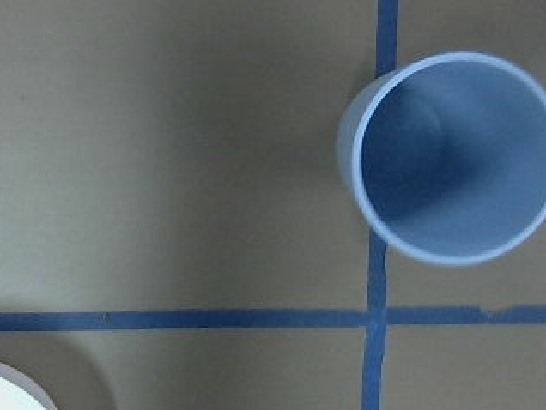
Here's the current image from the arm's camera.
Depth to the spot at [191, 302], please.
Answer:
From the viewpoint of this photo, the spot at [191, 302] is 0.439 meters away.
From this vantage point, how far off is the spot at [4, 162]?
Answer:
The spot at [4, 162] is at a depth of 0.417 meters.
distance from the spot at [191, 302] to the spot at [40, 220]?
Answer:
From the spot at [191, 302] to the spot at [40, 220] it is 0.094 meters.
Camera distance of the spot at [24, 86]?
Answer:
The camera sees the spot at [24, 86] at a depth of 0.413 meters.
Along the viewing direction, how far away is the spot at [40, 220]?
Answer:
Measured from the camera, the spot at [40, 220] is 0.423 meters away.
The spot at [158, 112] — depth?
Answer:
In this image, the depth of the spot at [158, 112] is roughly 0.423 meters.
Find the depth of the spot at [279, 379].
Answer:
Measured from the camera, the spot at [279, 379] is 0.451 meters away.
